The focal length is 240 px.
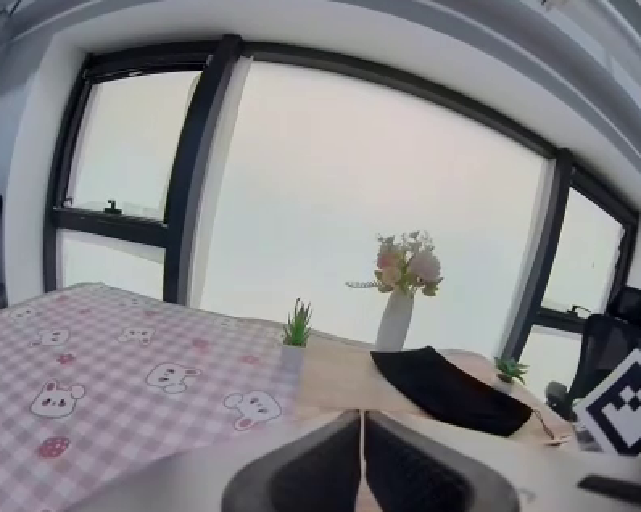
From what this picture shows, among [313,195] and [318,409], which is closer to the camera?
[318,409]

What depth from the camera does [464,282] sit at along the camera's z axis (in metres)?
1.030

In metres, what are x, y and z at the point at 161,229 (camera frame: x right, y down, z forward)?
(-0.703, -0.131, 1.025)

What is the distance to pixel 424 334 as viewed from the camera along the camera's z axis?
3.468 feet

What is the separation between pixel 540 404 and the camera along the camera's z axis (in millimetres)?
386

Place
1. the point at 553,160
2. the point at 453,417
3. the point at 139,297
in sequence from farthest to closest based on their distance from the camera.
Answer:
the point at 553,160, the point at 139,297, the point at 453,417

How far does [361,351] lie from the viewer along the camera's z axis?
0.604 m

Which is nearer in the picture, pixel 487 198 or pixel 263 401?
pixel 263 401

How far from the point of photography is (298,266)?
106.4cm

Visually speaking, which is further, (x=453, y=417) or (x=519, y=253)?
(x=519, y=253)

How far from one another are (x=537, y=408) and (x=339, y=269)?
864mm

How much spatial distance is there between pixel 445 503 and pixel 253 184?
44.27 inches

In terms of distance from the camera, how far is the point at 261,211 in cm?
105.7

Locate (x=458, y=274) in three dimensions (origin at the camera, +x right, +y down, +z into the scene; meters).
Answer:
(0.645, 0.076, 1.029)

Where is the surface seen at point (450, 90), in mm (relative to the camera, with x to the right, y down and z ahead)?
(543, -764, 908)

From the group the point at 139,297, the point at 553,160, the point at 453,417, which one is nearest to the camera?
the point at 453,417

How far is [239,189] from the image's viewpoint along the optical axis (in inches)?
41.60

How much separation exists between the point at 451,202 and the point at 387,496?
1151 millimetres

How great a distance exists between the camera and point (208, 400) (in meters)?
0.336

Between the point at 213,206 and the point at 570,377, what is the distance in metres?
2.395

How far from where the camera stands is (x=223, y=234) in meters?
1.075

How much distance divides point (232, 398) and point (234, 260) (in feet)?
2.601

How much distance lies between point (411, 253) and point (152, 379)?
563 mm
